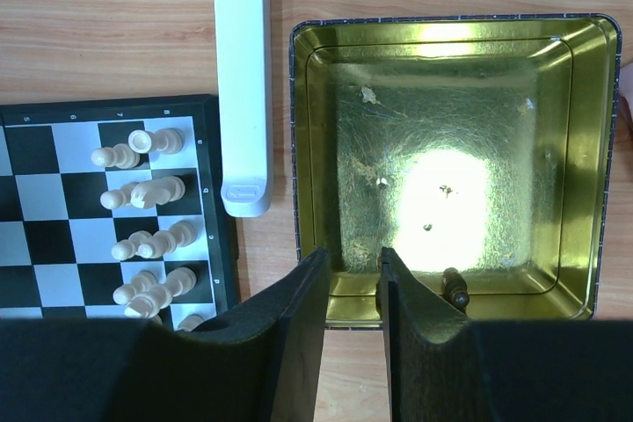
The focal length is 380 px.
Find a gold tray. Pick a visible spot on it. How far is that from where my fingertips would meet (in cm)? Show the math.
Where the fingertips would meet: pixel (354, 258), depth ≈ 14.9 cm
Gold tray: pixel (454, 116), depth ≈ 24.5 cm
Forward = object depth - fingertip depth = 24.5 - 14.9 = 9.6 cm
Right of the fingertips ≈ 6.1 cm
Down from the fingertips ≈ -7.9 cm
Total distance = √(forward² + right² + down²) = √(9.6² + 6.1² + (-7.9)²) = 13.8 cm
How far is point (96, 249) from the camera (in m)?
0.259
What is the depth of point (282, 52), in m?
0.246
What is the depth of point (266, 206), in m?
0.244
